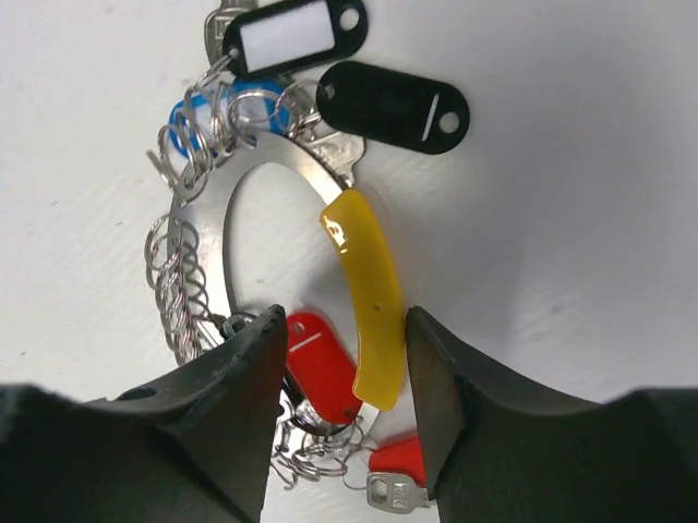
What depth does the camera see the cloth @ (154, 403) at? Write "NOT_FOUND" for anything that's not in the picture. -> NOT_FOUND
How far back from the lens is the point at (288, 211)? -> Approximately 155 mm
